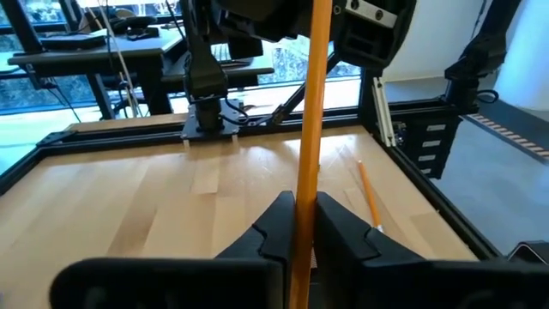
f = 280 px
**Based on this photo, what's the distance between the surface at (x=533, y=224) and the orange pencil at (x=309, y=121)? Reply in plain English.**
The estimated distance from the orange pencil at (x=309, y=121) to the surface at (x=533, y=224) is 1765 mm.

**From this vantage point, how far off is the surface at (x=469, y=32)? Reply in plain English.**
The surface at (x=469, y=32) sits 2788 mm from the camera.

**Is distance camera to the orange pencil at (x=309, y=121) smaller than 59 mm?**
No.

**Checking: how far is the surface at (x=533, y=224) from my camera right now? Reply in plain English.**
The distance between the camera and the surface at (x=533, y=224) comes out to 1324 mm.

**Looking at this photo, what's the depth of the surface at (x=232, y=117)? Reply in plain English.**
The surface at (x=232, y=117) is at a depth of 663 mm.

